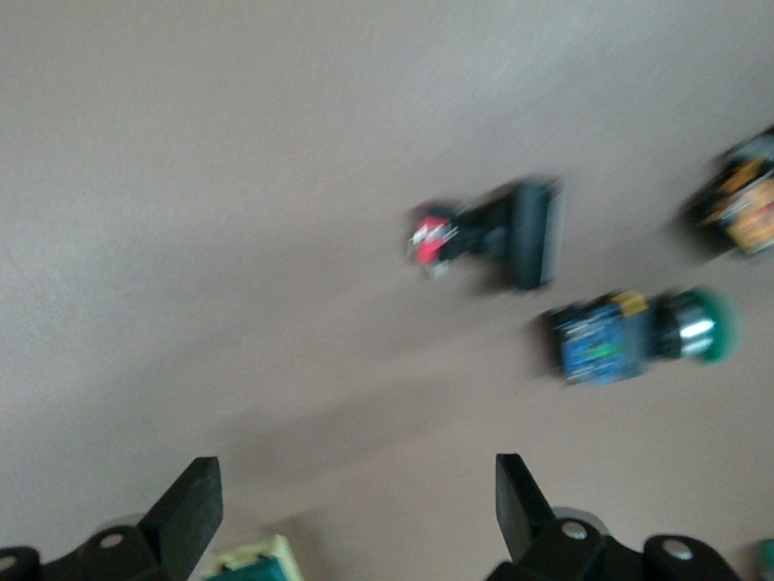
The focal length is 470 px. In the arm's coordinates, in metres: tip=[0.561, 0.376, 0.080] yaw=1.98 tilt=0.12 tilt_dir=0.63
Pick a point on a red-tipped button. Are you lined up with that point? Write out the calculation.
Red-tipped button: at (489, 236)
Going straight down, the gripper lands at: (363, 369)
Offset right in the picture ≈ 0.058 m
Offset up in the picture ≈ 0.072 m
Picture right, in the arm's axes = (cos(yaw), sin(yaw)) = (cos(1.98), sin(1.98)) = (-0.398, 0.917)
Picture up, in the arm's axes = (-sin(yaw), cos(yaw)) = (-0.917, -0.398)
Move = offset right × picture right + offset up × picture up = 0.058 × (-0.398, 0.917) + 0.072 × (-0.917, -0.398) = (-0.089, 0.025) m
New position = tip + move = (0.561, 0.376) + (-0.089, 0.025) = (0.472, 0.401) m
Length of the move = √((-0.089)² + 0.025²) = 0.092 m
Lined up (within 0.02 m)? 0.092 ≥ 0.02, so no
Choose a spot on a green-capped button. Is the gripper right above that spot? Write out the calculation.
Green-capped button: at (634, 334)
Going straight down, the gripper lands at: (363, 369)
Offset right in the picture ≈ 0.129 m
Offset up in the picture ≈ 0.025 m
Picture right, in the arm's axes = (cos(yaw), sin(yaw)) = (cos(1.98), sin(1.98)) = (-0.398, 0.917)
Picture up, in the arm's axes = (-sin(yaw), cos(yaw)) = (-0.917, -0.398)
Move = offset right × picture right + offset up × picture up = 0.129 × (-0.398, 0.917) + 0.025 × (-0.917, -0.398) = (-0.074, 0.108) m
New position = tip + move = (0.561, 0.376) + (-0.074, 0.108) = (0.487, 0.484) m
Length of the move = √((-0.074)² + 0.108²) = 0.131 m
Lined up (within 0.02 m)? 0.131 ≥ 0.02, so no
